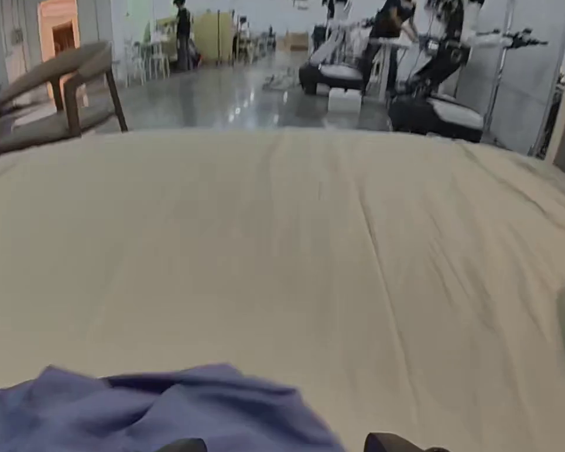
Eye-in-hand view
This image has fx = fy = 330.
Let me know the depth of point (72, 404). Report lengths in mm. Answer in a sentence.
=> The range from the camera to point (72, 404) is 172 mm.
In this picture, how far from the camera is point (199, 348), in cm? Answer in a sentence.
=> The range from the camera to point (199, 348) is 23.5 cm.
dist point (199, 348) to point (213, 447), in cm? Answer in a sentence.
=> As the crow flies, point (199, 348) to point (213, 447) is 8.6 cm.
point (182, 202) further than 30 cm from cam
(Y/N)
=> Y
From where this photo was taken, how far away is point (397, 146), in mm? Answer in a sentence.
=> Seen from the camera, point (397, 146) lies at a depth of 664 mm.
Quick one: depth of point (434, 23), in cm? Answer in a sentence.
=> Relative to the camera, point (434, 23) sits at a depth of 208.6 cm.
